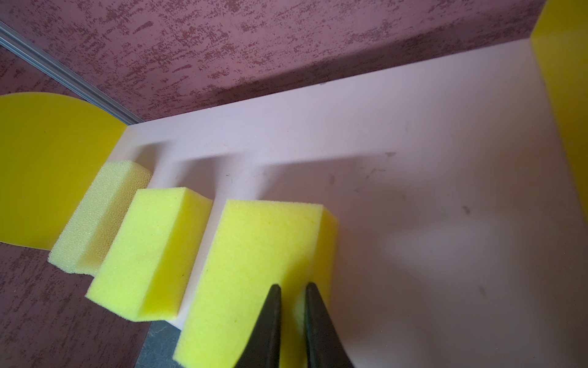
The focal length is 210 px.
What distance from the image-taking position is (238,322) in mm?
98

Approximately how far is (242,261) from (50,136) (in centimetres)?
36.2

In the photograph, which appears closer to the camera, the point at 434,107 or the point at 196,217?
the point at 434,107

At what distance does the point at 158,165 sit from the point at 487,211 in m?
0.301

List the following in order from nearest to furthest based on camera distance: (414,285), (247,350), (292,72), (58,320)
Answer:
(247,350)
(414,285)
(292,72)
(58,320)

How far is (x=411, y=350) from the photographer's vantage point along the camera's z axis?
0.089 m

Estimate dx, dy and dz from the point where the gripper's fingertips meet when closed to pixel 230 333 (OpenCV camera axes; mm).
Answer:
(-27, 18, 3)

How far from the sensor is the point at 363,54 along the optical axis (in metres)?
0.351

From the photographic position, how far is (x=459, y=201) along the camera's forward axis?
0.343 feet

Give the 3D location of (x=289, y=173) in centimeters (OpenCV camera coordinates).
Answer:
(-0.1, -0.4, 16.1)

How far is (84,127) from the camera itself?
31.3 centimetres

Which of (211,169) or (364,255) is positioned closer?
(364,255)

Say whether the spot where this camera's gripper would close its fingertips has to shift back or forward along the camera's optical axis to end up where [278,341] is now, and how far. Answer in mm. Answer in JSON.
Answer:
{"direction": "back", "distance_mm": 18}

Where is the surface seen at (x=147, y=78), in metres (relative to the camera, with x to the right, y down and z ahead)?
(-0.357, -0.232, 0.515)

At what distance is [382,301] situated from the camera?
10.1cm

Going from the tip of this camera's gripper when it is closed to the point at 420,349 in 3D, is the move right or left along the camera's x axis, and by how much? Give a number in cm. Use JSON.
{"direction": "right", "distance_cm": 5.7}

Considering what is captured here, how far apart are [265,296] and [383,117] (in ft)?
0.423

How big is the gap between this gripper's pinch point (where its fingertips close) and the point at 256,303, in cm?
1.7

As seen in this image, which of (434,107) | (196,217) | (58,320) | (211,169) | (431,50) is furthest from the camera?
(58,320)

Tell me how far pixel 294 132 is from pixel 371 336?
136 mm

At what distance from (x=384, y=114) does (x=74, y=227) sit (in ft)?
1.060

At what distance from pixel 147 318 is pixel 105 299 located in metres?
0.037

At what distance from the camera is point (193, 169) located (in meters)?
0.218

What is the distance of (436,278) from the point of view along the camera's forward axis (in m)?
0.096

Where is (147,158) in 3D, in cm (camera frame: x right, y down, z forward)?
(-18.9, -2.5, 27.5)

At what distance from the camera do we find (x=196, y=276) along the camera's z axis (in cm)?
15.8

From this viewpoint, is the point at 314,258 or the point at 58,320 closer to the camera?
the point at 314,258
